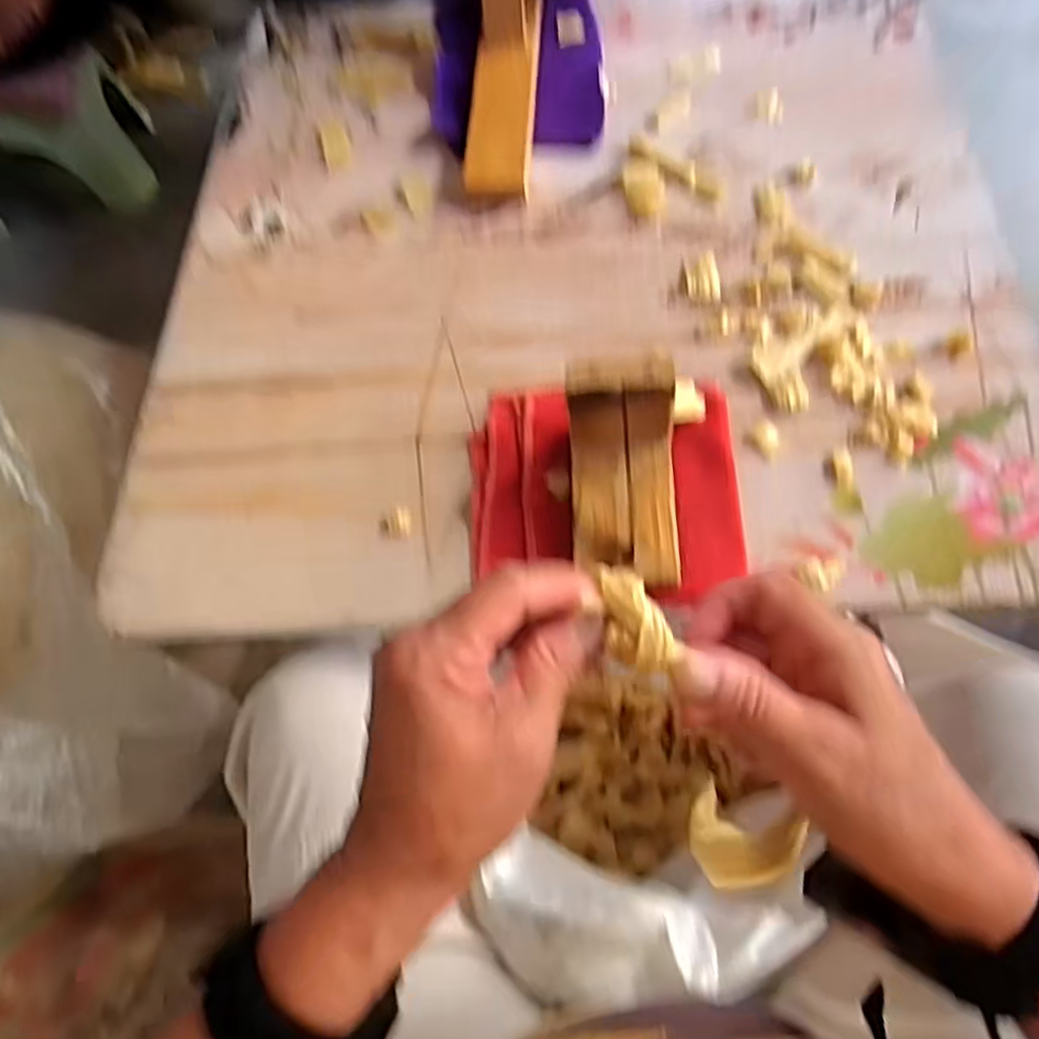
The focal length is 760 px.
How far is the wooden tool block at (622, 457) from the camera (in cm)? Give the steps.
Edges: (643, 355), (650, 587)
Actual size ≈ 13.0 cm
Size in pixels = √((650 − 643)² + (587 − 355)²) = 232 px
Depth = focal length × actual size ÷ size in pixels = 760 × 13.0 ÷ 232 = 42.6 cm
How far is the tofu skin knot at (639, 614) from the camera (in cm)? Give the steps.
Edges: (599, 567), (662, 675)
Actual size ≈ 4.6 cm
Size in pixels = √((662 − 599)² + (675 − 567)²) = 125 px
Depth = focal length × actual size ÷ size in pixels = 760 × 4.6 ÷ 125 = 28.0 cm
